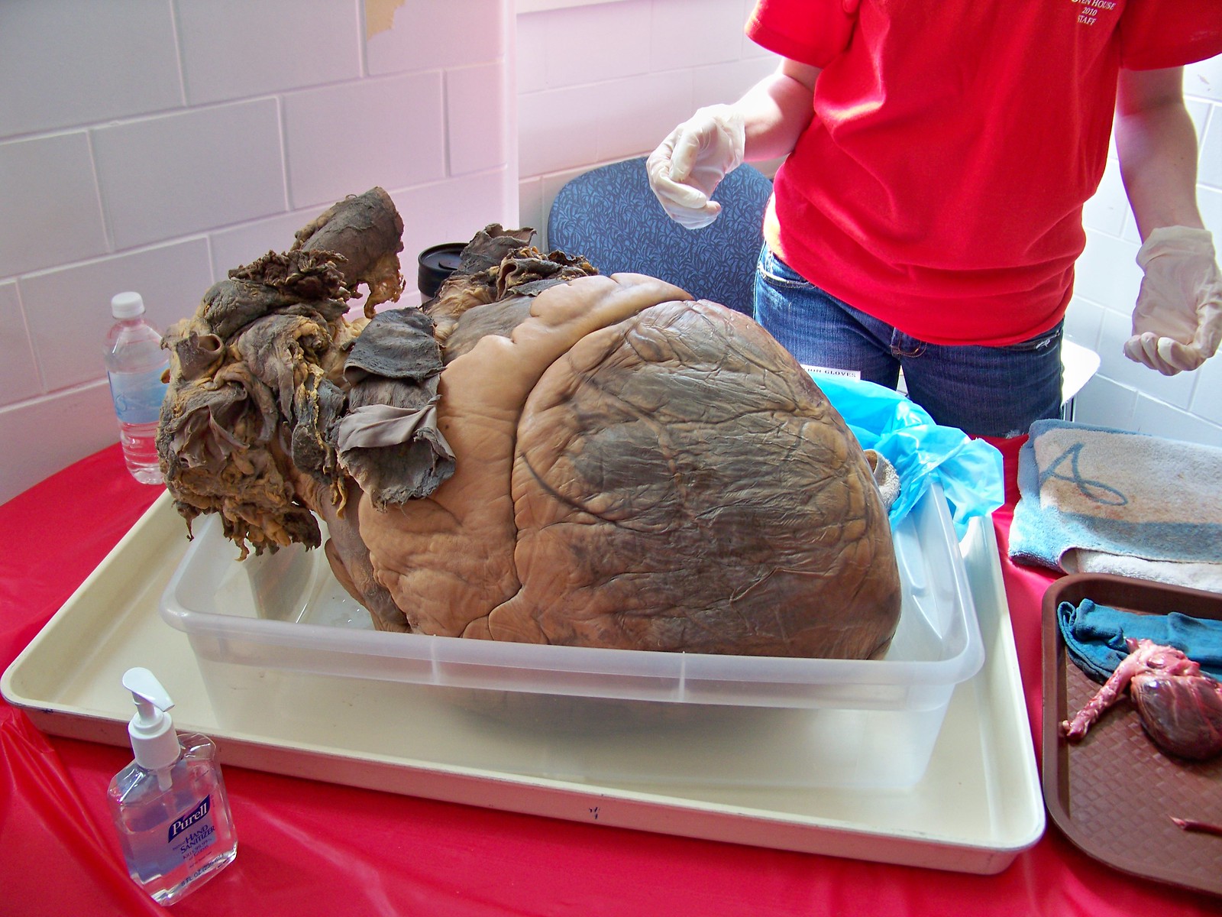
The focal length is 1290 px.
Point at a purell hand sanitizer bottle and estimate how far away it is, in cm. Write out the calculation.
Pixel: (170, 801)
Edge pixels: (146, 669), (185, 894)
Size in the image = √((185 − 146)² + (894 − 669)²) = 228 px
Physical size ≈ 15.3 cm
Depth = focal length × physical size ÷ size in the image = 1290 × 15.3 ÷ 228 = 86.6 cm
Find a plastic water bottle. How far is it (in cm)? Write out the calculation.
Pixel: (136, 383)
Edge pixels: (128, 293), (146, 483)
Size in the image = √((146 − 128)² + (483 − 293)²) = 191 px
Physical size ≈ 20.3 cm
Depth = focal length × physical size ÷ size in the image = 1290 × 20.3 ÷ 191 = 137.1 cm
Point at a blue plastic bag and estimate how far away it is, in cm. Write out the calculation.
Pixel: (920, 450)
Edge pixels: (813, 372), (996, 507)
Size in the image = √((996 − 813)² + (507 − 372)²) = 227 px
Physical size ≈ 21.2 cm
Depth = focal length × physical size ÷ size in the image = 1290 × 21.2 ÷ 227 = 120.5 cm
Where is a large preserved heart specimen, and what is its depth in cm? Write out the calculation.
Pixel: (531, 452)
Edge pixels: (171, 348), (892, 555)
Size in the image = √((892 − 171)² + (555 − 348)²) = 750 px
Physical size ≈ 54.0 cm
Depth = focal length × physical size ÷ size in the image = 1290 × 54.0 ÷ 750 = 92.9 cm
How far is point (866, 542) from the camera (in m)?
0.935
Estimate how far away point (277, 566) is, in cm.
112.3
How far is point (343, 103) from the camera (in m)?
1.590
